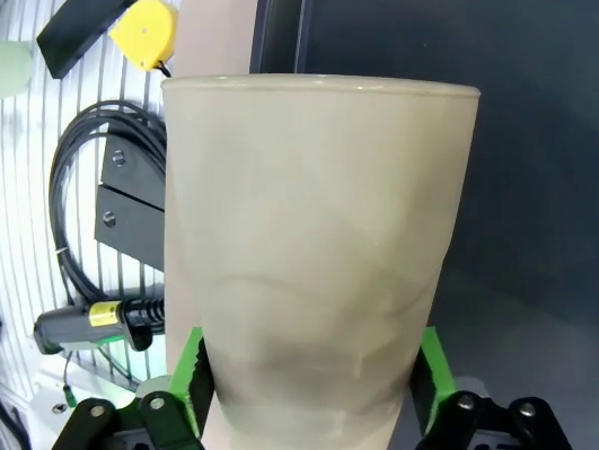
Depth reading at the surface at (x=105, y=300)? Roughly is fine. 41 cm
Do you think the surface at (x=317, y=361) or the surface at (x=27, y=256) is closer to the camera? the surface at (x=317, y=361)
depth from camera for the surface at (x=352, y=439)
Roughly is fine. 11 cm
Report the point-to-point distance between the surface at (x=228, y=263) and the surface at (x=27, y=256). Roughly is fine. 49 cm
